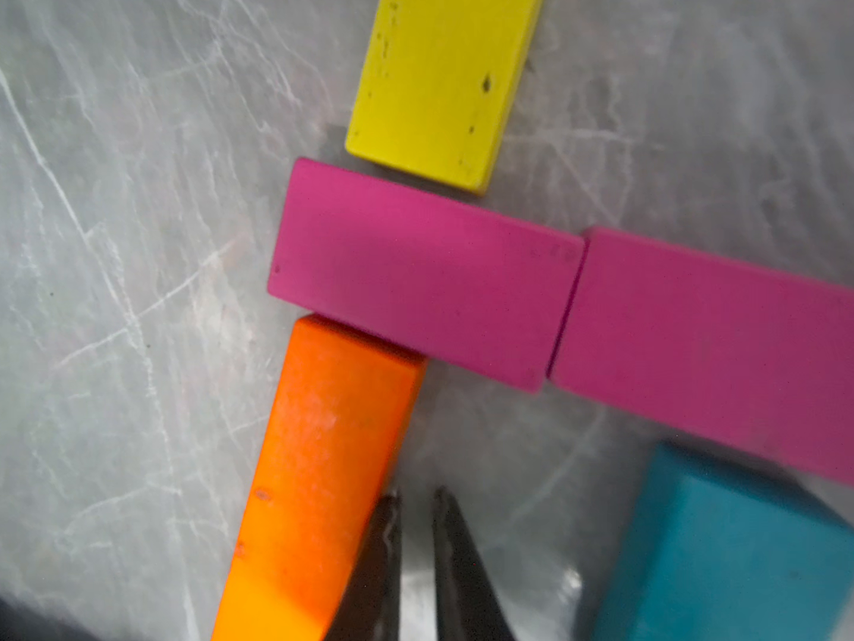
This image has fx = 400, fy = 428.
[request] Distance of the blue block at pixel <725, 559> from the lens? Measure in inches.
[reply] around 2.7 inches
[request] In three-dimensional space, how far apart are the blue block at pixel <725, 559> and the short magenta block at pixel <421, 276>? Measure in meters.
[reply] around 0.070 meters
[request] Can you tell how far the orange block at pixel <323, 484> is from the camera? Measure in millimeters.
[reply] around 87 millimeters
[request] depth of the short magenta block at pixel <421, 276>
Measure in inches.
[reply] around 3.0 inches
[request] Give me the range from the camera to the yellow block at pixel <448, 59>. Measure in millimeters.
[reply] around 74 millimeters
